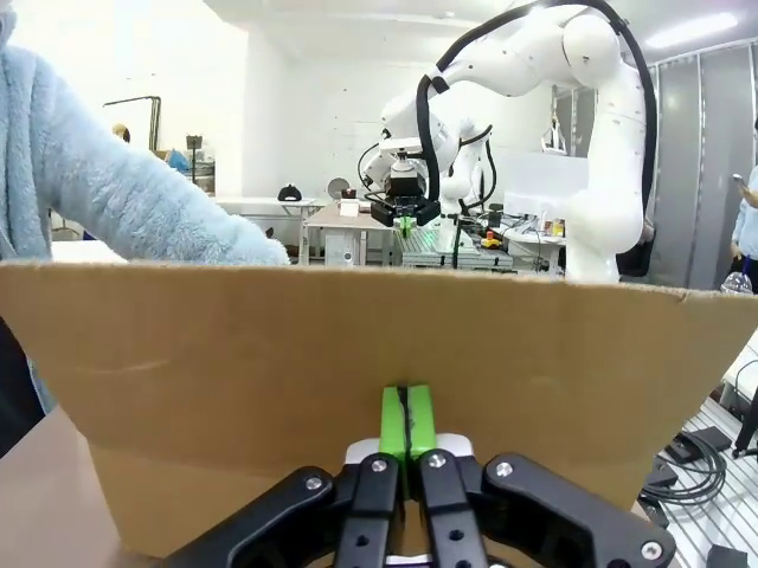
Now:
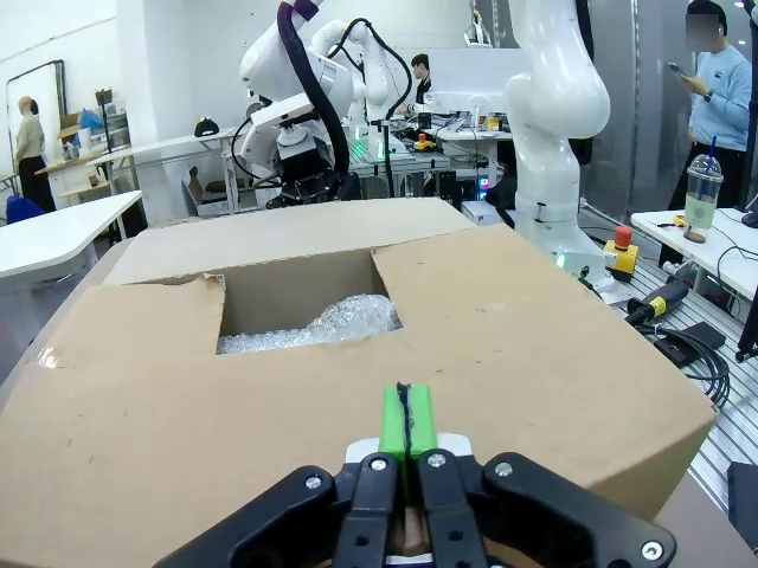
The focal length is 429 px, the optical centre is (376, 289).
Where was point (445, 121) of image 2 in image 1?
[514, 222]
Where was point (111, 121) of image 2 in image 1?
[199, 167]
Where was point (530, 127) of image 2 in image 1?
[578, 240]
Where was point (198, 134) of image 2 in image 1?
[281, 198]
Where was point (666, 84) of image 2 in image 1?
[728, 200]
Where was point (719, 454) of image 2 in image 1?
[703, 538]
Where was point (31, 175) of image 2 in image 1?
hidden
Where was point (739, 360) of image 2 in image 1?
[735, 457]
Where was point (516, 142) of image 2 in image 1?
[568, 253]
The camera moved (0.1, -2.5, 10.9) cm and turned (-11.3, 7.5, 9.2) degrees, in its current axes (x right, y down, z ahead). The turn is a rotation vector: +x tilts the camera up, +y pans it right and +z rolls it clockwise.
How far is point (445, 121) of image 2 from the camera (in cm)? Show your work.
Same point in image 1: (514, 222)
Lens distortion: too large to triangulate
Estimated depth ≈ 232.7 cm
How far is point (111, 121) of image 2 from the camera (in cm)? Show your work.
Same point in image 1: (199, 167)
Lens distortion: too large to triangulate
Estimated depth ≈ 368.8 cm
